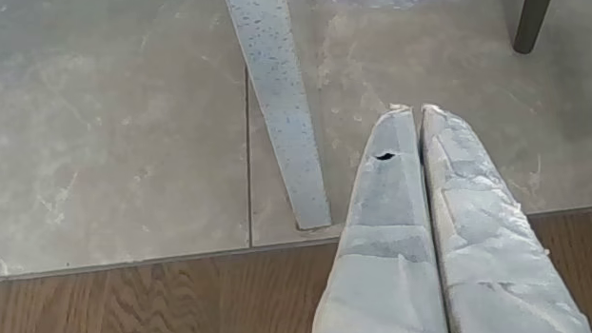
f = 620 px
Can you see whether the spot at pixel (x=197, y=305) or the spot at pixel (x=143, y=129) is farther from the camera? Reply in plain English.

Probably the spot at pixel (x=143, y=129).

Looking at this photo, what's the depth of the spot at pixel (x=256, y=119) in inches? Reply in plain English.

Somewhere near 34.0 inches.

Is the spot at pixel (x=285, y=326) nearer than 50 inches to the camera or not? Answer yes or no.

Yes.

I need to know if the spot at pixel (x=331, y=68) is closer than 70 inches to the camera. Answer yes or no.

Yes.

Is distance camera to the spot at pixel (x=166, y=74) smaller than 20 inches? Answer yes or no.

No.

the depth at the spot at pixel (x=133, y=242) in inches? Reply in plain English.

About 31.1 inches from the camera.

